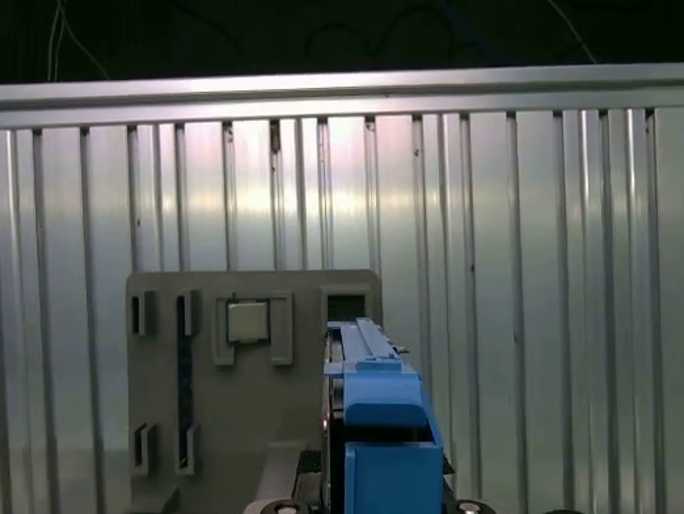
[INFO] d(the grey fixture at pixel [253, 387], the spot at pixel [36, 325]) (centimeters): 19
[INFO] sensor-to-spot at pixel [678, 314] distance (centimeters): 45
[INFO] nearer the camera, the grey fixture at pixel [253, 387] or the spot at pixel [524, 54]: grey fixture at pixel [253, 387]
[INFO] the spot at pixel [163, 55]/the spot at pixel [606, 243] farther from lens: spot at pixel [163, 55]
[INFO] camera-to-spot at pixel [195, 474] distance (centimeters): 42
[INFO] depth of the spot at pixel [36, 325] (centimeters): 43
